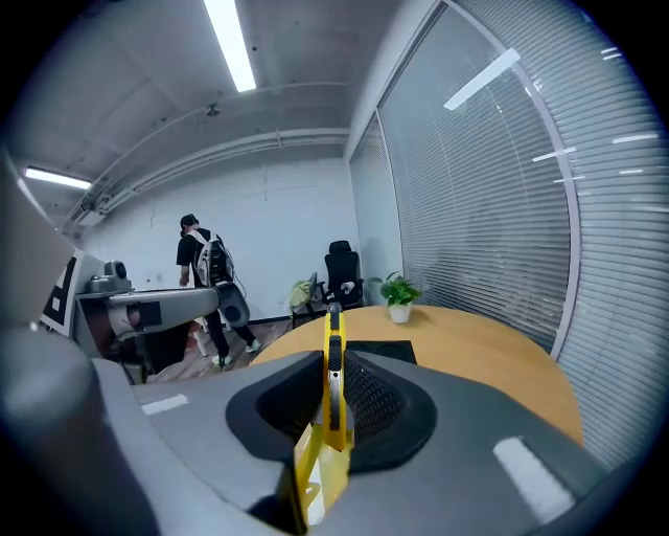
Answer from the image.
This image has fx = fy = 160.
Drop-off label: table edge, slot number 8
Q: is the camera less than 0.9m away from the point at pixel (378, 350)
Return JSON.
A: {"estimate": true}
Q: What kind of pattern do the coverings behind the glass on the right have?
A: Thin horizontal stripes
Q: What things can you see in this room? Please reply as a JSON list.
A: ["person", "backpack", "office chair", "potted plant", "round-edged table", "window blinds", "ceiling lights", "yellow and black object"]
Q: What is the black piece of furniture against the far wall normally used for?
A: It is normally used for sitting on, often at a desk.
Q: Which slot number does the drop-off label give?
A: Slot 8
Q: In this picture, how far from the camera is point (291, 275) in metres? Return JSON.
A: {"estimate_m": 2.47}
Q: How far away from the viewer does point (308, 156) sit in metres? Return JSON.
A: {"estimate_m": 2.30}
